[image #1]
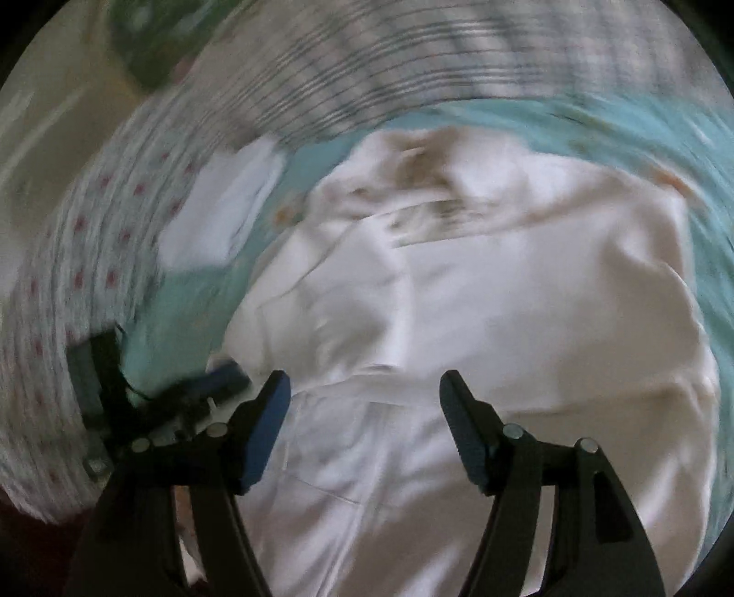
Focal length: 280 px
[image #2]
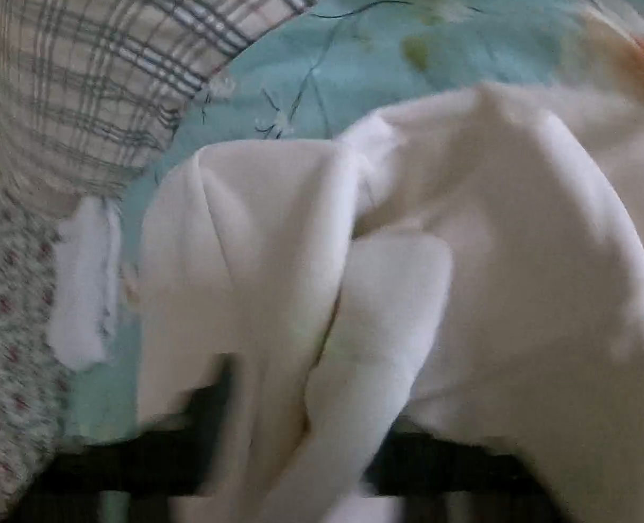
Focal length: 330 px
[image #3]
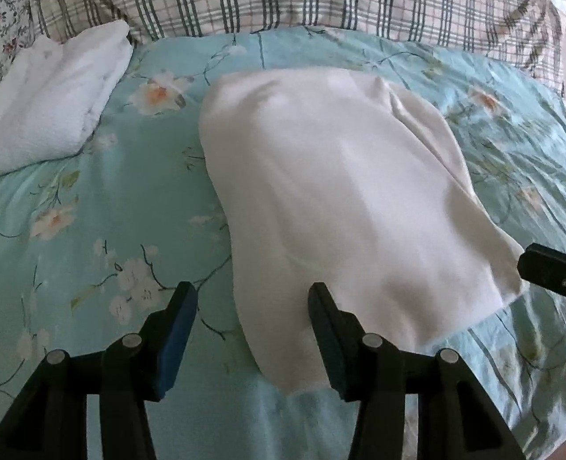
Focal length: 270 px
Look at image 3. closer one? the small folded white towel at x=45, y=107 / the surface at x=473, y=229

The surface at x=473, y=229.

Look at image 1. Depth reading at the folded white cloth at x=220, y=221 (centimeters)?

Approximately 50 centimeters.

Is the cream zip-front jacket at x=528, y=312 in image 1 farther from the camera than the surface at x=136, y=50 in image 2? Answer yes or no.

No.

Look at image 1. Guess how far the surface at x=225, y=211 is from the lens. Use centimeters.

Approximately 50 centimeters.

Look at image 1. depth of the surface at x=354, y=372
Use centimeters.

Approximately 20 centimeters.

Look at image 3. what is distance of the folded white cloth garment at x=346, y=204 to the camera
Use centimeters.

Approximately 17 centimeters.

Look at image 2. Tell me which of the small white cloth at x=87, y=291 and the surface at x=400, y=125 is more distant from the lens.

The small white cloth at x=87, y=291.

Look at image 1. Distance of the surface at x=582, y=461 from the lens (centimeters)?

Approximately 5 centimeters.

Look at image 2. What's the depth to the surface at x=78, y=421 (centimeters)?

Approximately 51 centimeters.

